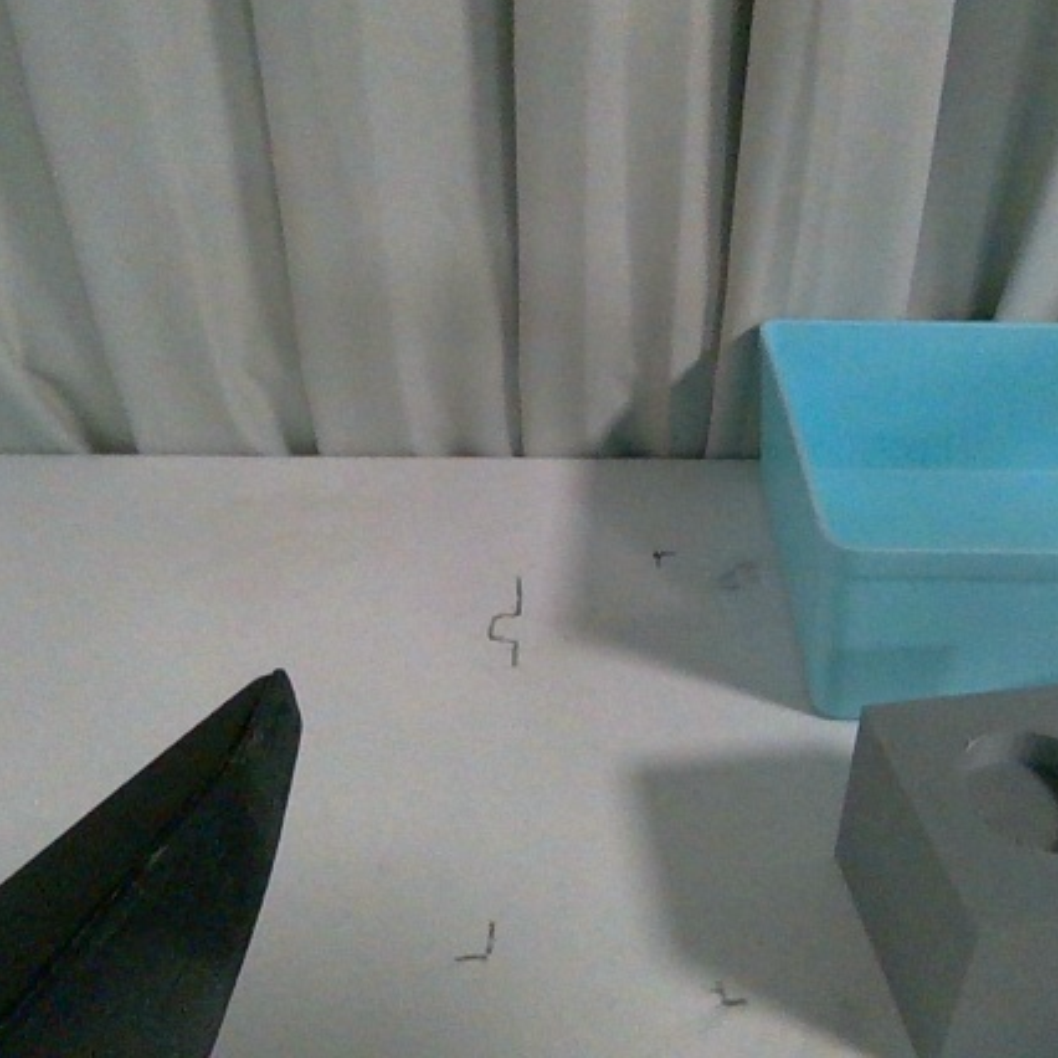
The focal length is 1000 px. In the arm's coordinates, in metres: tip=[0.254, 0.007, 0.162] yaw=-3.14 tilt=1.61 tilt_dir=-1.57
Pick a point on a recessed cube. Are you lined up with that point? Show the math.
Recessed cube: pixel (1014, 932)
Where the gripper would land if lowered vertically: below the image
Offset right in the image ≈ 0.115 m
Offset up in the image ≈ 0.105 m
Image right, in the arm's axes = (cos(yaw), sin(yaw)) = (cos(-3.14), sin(-3.14)) = (-1.000, -0.002)
Image up, in the arm's axes = (-sin(yaw), cos(yaw)) = (0.002, -1.000)
Move = offset right × image right + offset up × image up = 0.115 × (-1.000, -0.002) + 0.105 × (0.002, -1.000) = (-0.115, -0.105) m
New position = tip + move = (0.254, 0.007) + (-0.115, -0.105) = (0.139, -0.098) m
Distance to move = √((-0.115)² + (-0.105)²) = 0.156 m
Lined up (within 0.02 m)? 0.156 ≥ 0.02, so no
